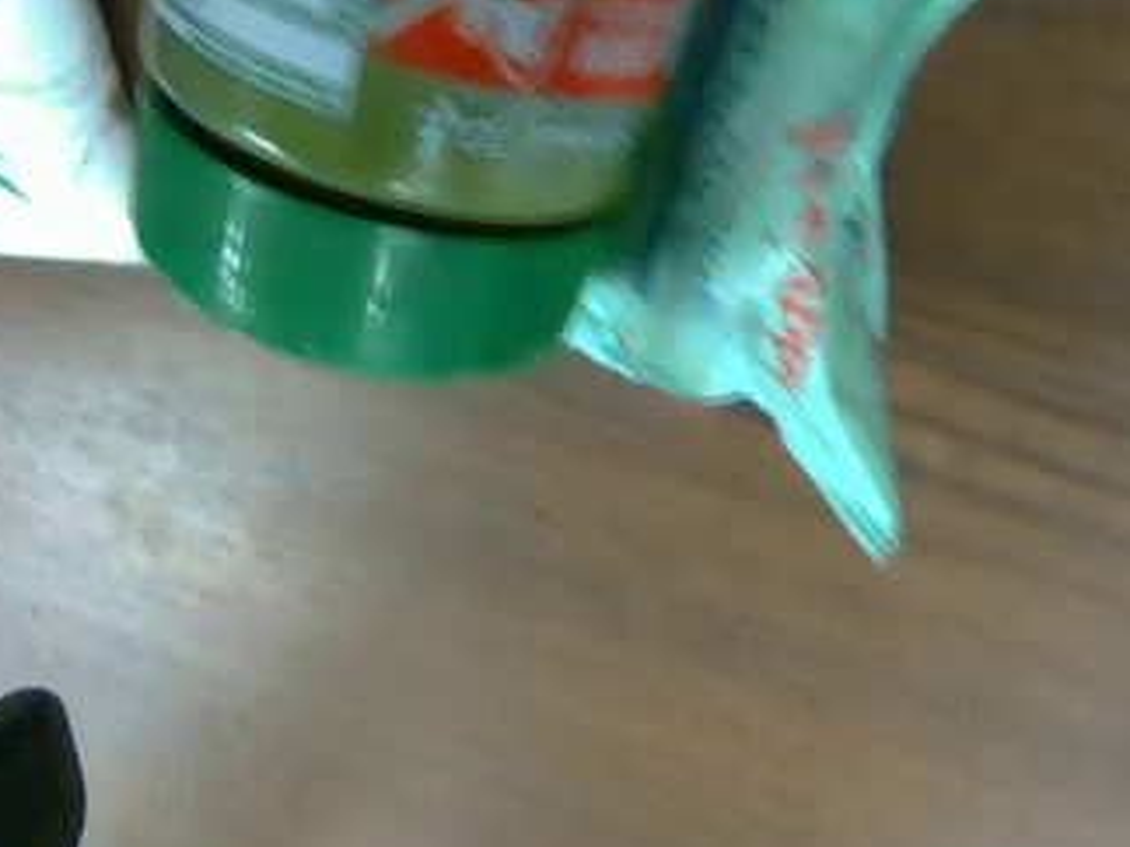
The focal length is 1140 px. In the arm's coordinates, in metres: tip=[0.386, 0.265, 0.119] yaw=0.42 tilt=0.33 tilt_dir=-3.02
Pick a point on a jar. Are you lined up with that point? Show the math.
Jar: pixel (432, 33)
Going straight down, the gripper lands at: (804, 421)
Offset right in the picture: about -0.036 m
Offset up in the picture: about 0.056 m
Picture right, in the arm's axes = (cos(yaw), sin(yaw)) = (cos(0.42), sin(0.42)) = (0.913, 0.408)
Picture up, in the arm's axes = (-sin(yaw), cos(yaw)) = (-0.408, 0.913)
Move = offset right * picture right + offset up * picture up = -0.036 * (0.913, 0.408) + 0.056 * (-0.408, 0.913) = (-0.056, 0.036) m
New position = tip + move = (0.386, 0.265) + (-0.056, 0.036) = (0.330, 0.301) m
Distance to move = sqrt((-0.056)^2 + 0.036^2) = 0.067 m
Lined up (within 0.02 m)? 0.067 >= 0.02, so no
